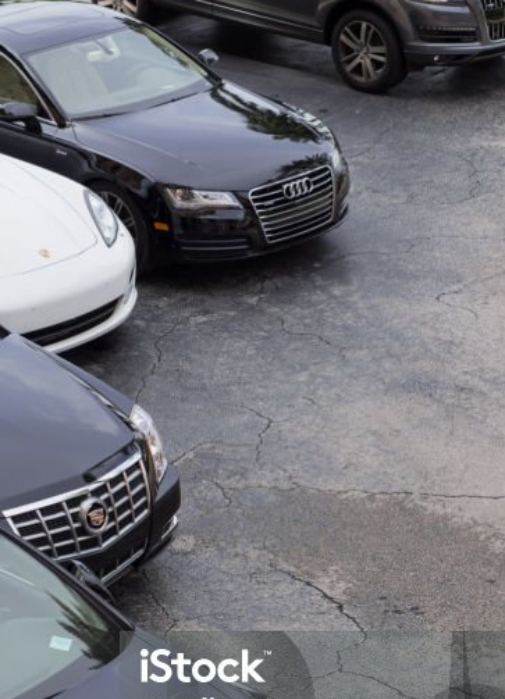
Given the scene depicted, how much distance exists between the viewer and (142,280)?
39.3 feet

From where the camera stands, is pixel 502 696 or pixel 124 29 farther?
pixel 124 29

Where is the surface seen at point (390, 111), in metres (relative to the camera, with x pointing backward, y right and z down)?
(-15.25, 1.21, -2.09)

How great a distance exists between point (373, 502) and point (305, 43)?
30.4ft

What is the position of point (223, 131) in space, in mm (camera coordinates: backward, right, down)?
(-12111, -208, -1532)

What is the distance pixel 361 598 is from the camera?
26.5 ft

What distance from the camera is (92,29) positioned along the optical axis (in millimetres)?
12804

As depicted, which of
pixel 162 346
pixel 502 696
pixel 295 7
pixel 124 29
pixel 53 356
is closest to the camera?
pixel 502 696

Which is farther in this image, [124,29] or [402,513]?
[124,29]

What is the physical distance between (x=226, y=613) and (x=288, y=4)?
9.17 metres

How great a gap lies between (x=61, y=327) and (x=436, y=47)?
6.22m

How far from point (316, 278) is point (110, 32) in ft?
8.50

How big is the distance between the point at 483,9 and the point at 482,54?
0.39 metres

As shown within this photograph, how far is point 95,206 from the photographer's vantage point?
10943mm

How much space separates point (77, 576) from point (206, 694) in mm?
922

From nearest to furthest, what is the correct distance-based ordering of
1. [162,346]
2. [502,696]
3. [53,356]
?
[502,696] < [53,356] < [162,346]

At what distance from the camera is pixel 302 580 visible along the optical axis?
822cm

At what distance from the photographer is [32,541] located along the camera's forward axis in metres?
7.53

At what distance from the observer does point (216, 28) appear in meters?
17.8

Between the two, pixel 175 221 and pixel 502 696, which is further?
pixel 175 221

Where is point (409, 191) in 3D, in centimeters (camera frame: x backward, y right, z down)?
(-1346, 122, -123)

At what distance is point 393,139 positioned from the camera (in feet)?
47.7

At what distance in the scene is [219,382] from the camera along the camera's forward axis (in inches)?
411
